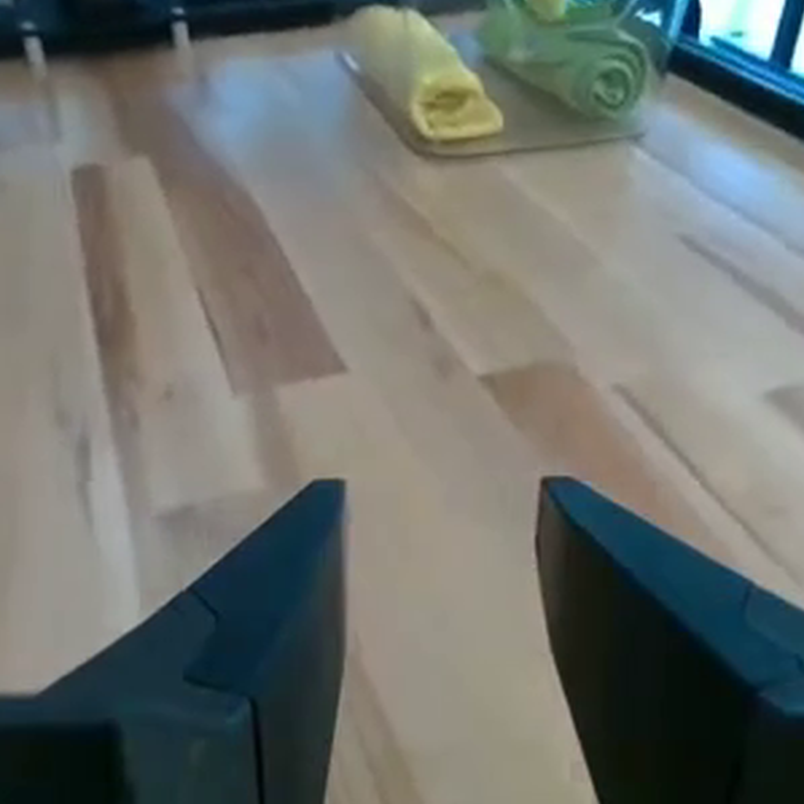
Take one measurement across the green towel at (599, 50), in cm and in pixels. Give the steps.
Physical size ≈ 11.0 cm
Opposite edges: (485, 52), (665, 49)
Size in pixels = √((665 - 485)² + (52 - 49)²) = 180 px
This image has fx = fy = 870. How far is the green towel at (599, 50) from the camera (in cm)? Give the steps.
Distance = focal length × physical size / size in pixels = 870 × 11.0 / 180 = 53.2 cm
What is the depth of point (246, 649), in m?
0.064
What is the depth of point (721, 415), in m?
0.307
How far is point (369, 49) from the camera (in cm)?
57.2
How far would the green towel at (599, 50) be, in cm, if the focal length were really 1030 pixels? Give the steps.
Distance = focal length × physical size / size in pixels = 1030 × 11.0 / 180 = 62.9 cm
